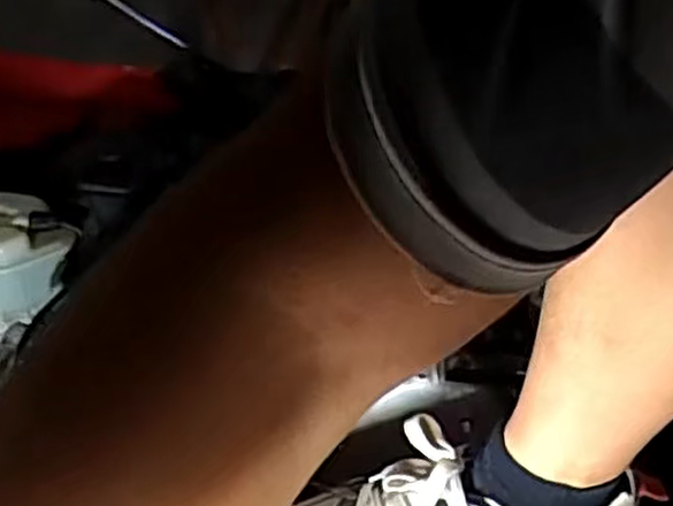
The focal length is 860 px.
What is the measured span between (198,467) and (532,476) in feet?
0.97

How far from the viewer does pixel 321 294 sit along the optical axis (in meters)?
0.19

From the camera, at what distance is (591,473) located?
0.45 meters

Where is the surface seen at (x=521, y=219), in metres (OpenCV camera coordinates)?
(0.039, -0.007, 0.179)

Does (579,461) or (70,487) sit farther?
(579,461)

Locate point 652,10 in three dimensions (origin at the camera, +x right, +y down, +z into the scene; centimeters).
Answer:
(5.9, -4.5, 15.8)

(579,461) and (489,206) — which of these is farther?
(579,461)

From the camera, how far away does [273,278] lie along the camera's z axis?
0.620 ft

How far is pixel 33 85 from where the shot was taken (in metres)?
0.97

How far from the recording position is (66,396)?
196mm

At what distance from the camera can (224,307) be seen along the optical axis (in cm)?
19.1

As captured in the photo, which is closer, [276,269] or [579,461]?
[276,269]

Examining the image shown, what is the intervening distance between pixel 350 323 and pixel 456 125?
0.05 meters

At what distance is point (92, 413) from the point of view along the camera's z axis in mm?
194

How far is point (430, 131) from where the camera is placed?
173 mm

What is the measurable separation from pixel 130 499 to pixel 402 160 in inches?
3.82

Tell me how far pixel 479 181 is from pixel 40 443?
0.370 ft

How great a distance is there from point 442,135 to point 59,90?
2.858 feet

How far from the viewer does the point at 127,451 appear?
194mm

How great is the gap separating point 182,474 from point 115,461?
1.5cm

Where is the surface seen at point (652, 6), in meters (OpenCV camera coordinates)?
(0.059, -0.046, 0.158)
